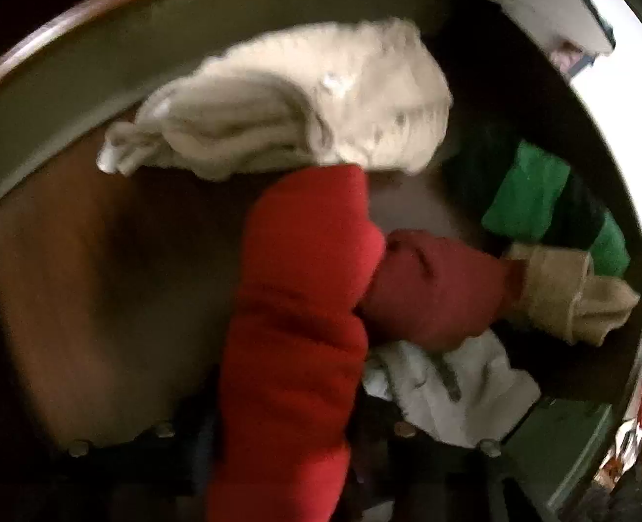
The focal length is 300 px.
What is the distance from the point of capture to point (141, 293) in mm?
110

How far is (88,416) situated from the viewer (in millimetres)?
91

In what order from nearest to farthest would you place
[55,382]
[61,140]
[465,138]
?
[55,382], [61,140], [465,138]

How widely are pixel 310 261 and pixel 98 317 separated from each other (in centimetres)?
9.9

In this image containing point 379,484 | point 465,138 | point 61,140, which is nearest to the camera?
point 379,484

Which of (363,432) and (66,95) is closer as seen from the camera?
(363,432)

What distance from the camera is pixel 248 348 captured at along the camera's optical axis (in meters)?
0.080

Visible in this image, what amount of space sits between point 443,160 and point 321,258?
127 millimetres

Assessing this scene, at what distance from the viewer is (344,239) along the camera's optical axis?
3.12 inches

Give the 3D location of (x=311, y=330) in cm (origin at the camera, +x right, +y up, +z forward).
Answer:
(-0.2, -1.8, 7.8)

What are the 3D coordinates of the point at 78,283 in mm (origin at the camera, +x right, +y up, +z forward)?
(-109, -7, 103)

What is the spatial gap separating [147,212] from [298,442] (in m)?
0.113

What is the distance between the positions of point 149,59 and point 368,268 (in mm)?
148

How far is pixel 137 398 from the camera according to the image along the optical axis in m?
0.100

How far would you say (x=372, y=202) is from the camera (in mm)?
146

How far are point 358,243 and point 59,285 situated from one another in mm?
133

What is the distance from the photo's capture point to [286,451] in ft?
0.228

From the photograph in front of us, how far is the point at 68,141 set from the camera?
0.113 meters

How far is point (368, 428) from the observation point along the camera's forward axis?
2.99 inches

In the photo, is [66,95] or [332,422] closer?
[332,422]

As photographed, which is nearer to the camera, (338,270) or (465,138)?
(338,270)

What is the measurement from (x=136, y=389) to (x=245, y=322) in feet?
0.227

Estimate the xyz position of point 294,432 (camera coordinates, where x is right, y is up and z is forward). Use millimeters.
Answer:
(-6, -46, 71)
